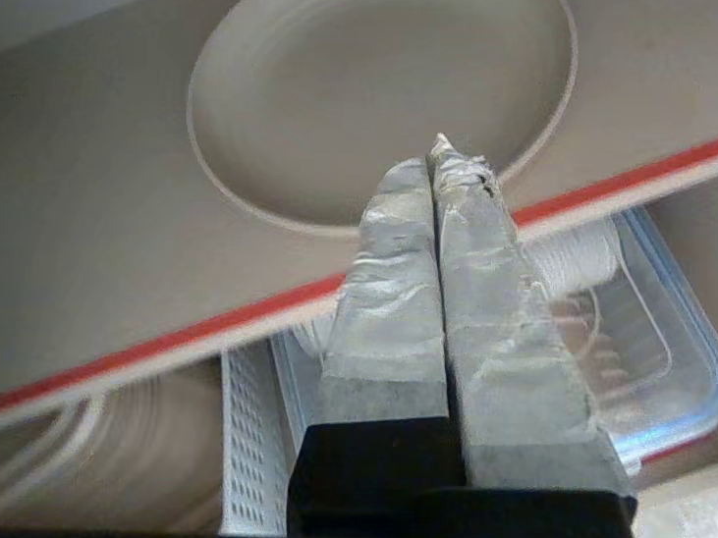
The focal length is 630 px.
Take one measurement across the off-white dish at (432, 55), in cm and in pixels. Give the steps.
Physical size ≈ 20.3 cm
Endpoints: (193, 143), (567, 7)
Size in the image = √((567 − 193)² + (143 − 7)²) = 398 px
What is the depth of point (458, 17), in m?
0.36
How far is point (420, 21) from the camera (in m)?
0.36
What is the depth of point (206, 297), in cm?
30.2
